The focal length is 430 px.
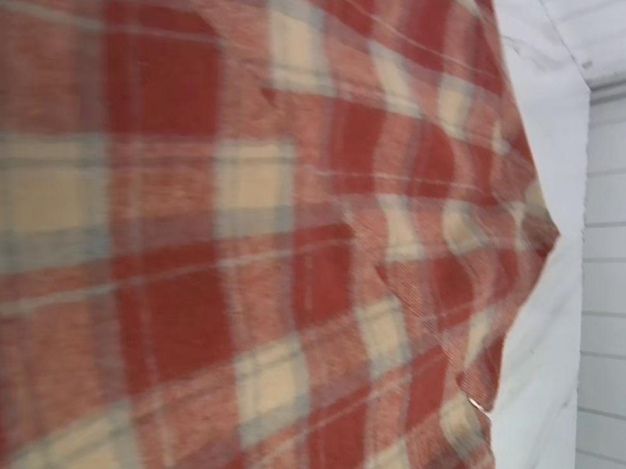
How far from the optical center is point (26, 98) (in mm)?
136

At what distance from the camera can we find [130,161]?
160 millimetres

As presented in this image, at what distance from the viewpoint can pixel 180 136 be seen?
17.7cm

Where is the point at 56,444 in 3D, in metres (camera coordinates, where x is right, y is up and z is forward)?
(-0.084, -0.065, 0.130)

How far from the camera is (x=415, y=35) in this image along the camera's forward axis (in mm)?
330

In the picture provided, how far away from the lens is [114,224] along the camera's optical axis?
15.4cm

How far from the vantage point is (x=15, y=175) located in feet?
0.437

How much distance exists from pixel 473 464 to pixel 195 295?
0.952 ft

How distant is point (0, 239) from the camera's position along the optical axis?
12.8 centimetres

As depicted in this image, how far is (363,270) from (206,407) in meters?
0.127

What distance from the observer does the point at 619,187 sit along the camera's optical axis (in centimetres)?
74.9

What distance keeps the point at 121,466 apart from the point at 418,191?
25.0 cm

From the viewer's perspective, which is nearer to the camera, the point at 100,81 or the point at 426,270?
the point at 100,81

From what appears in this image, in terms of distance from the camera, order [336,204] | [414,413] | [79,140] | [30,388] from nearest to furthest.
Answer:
[30,388] → [79,140] → [336,204] → [414,413]

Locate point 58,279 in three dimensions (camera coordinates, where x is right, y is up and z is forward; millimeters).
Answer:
(-87, -14, 138)

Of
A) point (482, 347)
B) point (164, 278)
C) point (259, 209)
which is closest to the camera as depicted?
point (164, 278)

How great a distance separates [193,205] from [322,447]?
14.3 centimetres

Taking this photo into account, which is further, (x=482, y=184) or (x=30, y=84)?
(x=482, y=184)

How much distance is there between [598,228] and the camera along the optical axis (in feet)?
2.470

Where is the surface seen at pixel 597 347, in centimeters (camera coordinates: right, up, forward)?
(42.8, -16.5, 72.2)

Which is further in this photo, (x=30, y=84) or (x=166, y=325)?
(x=166, y=325)

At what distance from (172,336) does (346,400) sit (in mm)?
119

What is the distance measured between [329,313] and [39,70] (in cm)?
17.2
